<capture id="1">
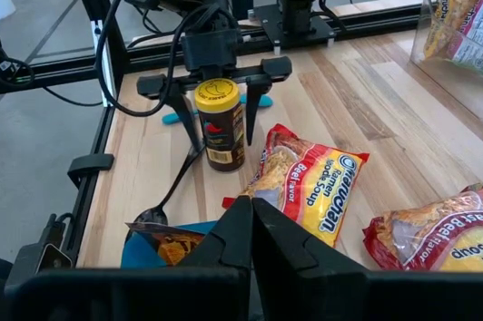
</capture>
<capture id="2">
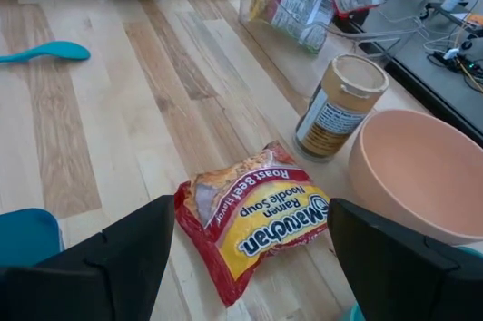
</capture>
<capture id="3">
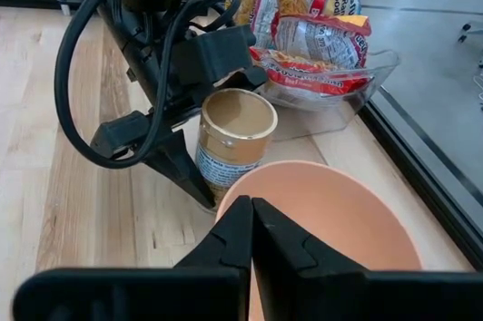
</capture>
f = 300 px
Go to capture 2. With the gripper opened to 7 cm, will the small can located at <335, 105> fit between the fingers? yes
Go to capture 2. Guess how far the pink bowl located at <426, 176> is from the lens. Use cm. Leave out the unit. 33
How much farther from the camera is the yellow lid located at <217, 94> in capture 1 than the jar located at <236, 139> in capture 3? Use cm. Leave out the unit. 10
